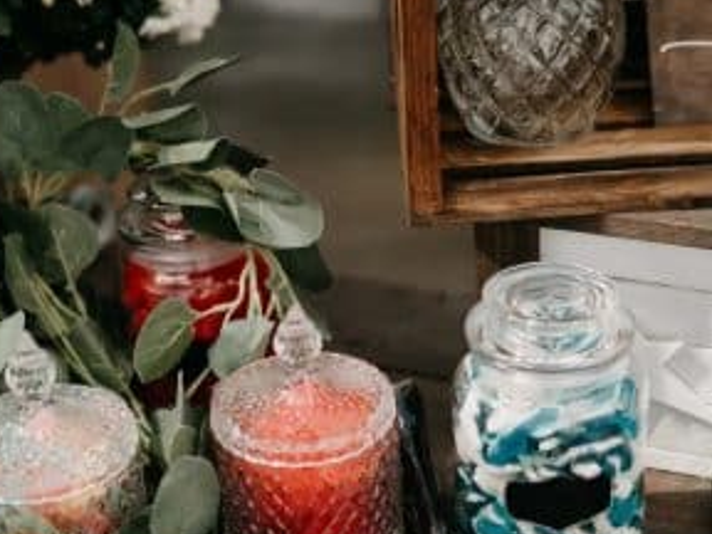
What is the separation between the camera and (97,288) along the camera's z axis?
140 cm

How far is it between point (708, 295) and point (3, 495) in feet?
1.67

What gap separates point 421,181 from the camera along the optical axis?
39.3 inches

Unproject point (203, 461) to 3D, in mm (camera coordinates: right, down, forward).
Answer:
(-98, 125, 916)

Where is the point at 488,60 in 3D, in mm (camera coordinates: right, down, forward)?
(100, -155, 1078)

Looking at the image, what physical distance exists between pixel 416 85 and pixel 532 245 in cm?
16

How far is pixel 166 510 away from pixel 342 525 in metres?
0.12

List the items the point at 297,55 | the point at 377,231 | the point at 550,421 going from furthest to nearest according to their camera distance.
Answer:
the point at 297,55, the point at 377,231, the point at 550,421

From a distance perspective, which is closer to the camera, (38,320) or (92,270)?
(38,320)

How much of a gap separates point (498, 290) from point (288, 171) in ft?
4.05

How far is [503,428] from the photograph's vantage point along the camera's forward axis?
90cm

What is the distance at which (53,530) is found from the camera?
91cm

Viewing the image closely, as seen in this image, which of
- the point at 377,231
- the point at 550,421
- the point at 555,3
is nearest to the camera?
the point at 550,421

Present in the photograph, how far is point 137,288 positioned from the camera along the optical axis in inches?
44.1

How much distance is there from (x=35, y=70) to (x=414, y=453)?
2.34 feet

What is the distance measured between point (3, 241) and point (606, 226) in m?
0.45

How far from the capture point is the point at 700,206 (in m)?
1.01

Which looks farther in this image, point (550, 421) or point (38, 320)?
point (38, 320)

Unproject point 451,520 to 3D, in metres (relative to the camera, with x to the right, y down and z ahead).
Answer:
(0.07, 0.18, 1.03)

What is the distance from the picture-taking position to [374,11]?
3.13 metres

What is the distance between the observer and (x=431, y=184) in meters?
1.00

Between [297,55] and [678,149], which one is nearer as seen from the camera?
[678,149]

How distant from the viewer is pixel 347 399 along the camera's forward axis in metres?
0.96
